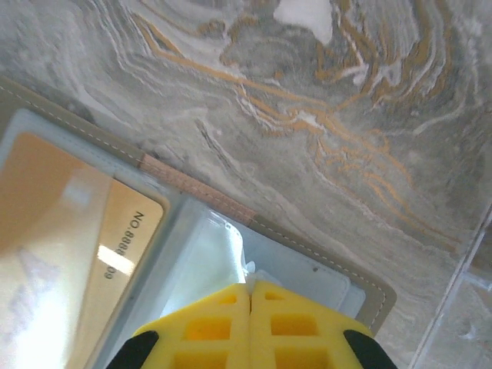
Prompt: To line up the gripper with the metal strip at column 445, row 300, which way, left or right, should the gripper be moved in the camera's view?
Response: Right.

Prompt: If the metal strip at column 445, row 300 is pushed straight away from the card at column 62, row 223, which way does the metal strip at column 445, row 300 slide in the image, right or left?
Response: Right.

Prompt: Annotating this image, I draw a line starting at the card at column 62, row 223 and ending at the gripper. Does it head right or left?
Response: Right.

